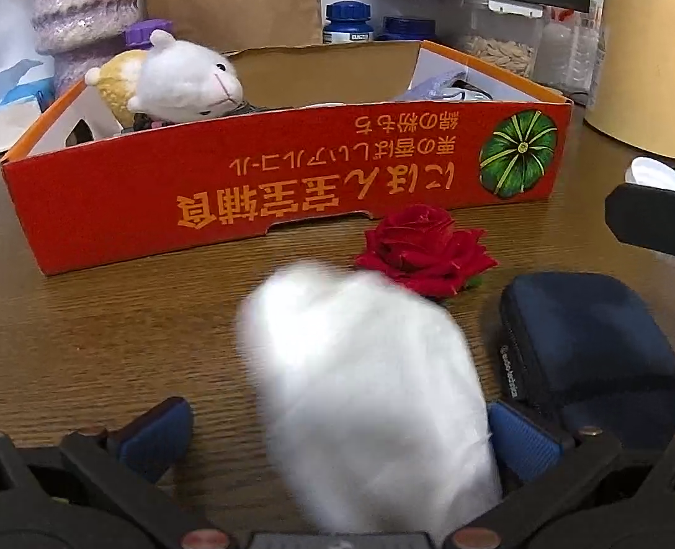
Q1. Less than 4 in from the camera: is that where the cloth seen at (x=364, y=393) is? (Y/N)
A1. N.

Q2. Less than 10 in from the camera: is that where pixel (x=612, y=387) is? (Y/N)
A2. Y.

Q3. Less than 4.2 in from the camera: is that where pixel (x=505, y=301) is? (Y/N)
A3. N.

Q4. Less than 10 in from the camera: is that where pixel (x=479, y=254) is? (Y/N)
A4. Y.

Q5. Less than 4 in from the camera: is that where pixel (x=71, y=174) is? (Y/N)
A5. N.

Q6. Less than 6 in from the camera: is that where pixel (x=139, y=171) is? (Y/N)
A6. N.

